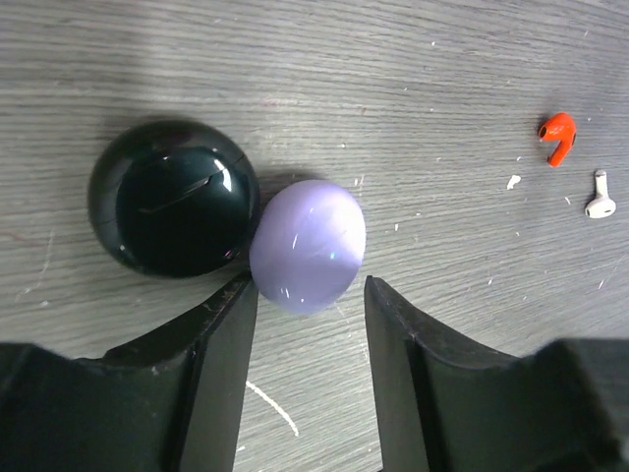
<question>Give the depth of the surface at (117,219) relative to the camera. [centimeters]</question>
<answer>about 10.1 cm</answer>
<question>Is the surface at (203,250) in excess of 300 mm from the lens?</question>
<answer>nope</answer>
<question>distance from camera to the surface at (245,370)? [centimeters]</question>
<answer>about 12.4 cm</answer>
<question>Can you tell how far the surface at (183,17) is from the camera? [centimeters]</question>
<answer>about 10.9 cm</answer>
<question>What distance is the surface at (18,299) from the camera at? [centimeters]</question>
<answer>about 11.4 cm</answer>
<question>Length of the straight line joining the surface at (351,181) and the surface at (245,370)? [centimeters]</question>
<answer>about 8.3 cm</answer>
